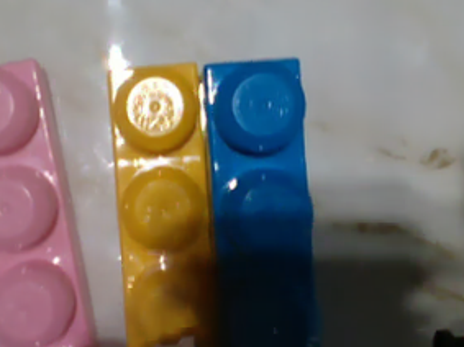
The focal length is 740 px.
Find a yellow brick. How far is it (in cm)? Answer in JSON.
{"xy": [158, 95], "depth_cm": 23.6}
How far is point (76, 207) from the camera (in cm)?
26.9
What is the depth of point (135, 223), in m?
0.24
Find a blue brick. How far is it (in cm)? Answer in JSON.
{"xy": [256, 95], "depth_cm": 22.2}
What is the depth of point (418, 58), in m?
0.28
